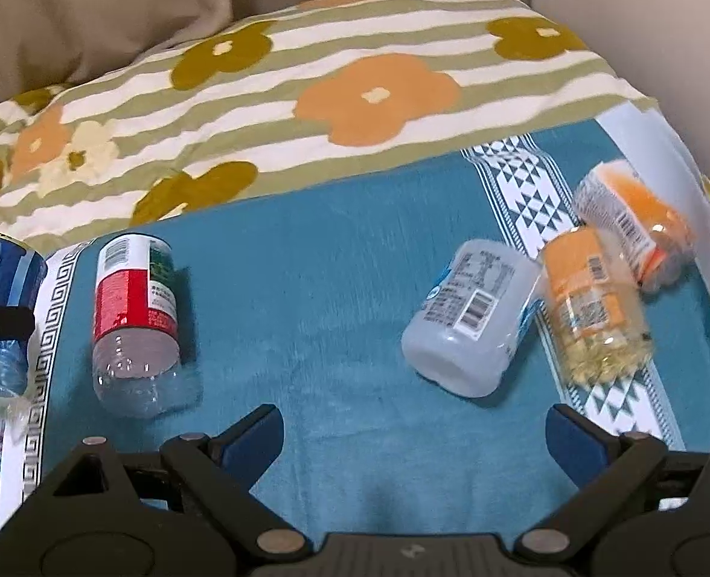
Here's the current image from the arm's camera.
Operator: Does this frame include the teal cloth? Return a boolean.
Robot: true
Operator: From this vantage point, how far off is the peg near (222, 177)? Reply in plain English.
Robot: This image doesn't seem to have a peg in it.
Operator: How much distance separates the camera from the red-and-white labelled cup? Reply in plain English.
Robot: I'd estimate 26.2 centimetres.
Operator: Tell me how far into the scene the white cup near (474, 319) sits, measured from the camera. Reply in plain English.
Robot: About 22.0 centimetres.
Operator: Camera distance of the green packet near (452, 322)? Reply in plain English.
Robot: I can't see the green packet here.
